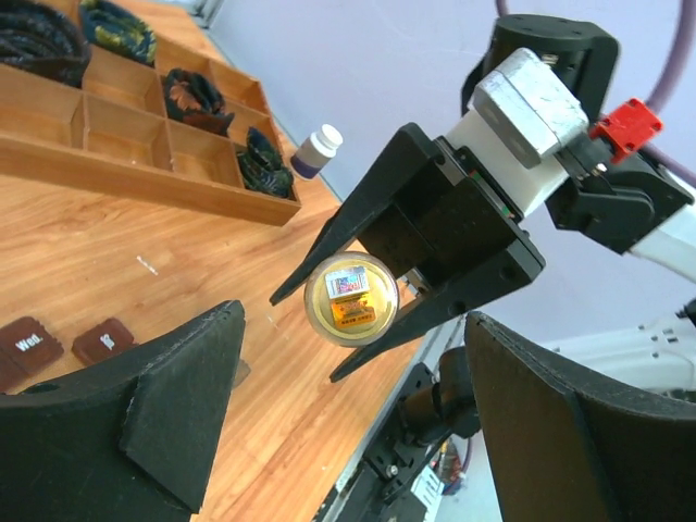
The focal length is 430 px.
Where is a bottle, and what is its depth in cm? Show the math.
Position in the image: (315, 152)
Edges: (304, 140), (327, 162)
Apparent span = sqrt((327 - 304)^2 + (162 - 140)^2) = 32 px
Physical span: about 4.9 cm
Depth = focal length * physical span / apparent span = 430 * 4.9 / 32 = 65.8 cm
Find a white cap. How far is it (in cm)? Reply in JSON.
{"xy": [330, 136], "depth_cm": 66.0}
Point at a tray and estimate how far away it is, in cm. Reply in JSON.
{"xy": [104, 138], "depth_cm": 47.1}
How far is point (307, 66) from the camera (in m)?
0.782
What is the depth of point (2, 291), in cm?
33.0
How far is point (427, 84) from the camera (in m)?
0.700
